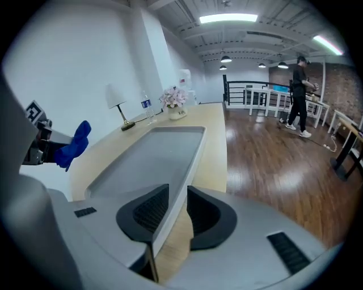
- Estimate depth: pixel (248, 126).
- 1585 mm
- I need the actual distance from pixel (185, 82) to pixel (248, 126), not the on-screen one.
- 1673 mm
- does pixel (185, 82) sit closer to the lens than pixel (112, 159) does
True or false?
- False
